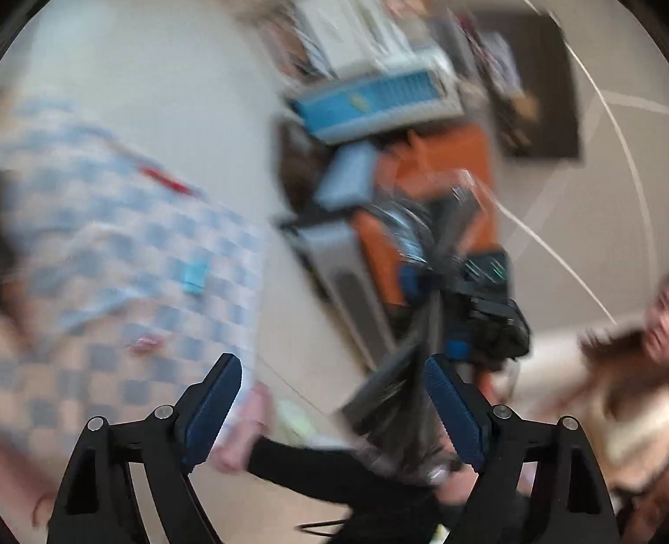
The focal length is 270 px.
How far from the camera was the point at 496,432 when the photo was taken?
0.212 feet

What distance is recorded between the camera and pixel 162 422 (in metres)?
0.063

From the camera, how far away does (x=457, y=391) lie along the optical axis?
0.274ft

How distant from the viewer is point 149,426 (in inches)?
2.35

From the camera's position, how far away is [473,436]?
0.066 m

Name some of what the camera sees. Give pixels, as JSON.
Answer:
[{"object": "person", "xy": [617, 382]}, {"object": "blanket", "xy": [92, 228]}]
